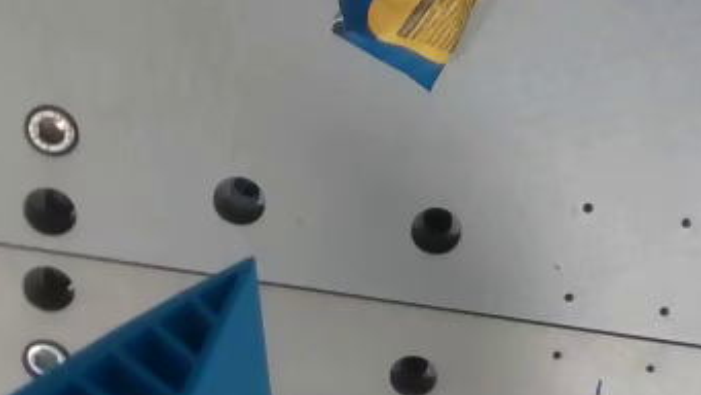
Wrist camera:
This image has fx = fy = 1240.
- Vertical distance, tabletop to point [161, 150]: 0 centimeters.
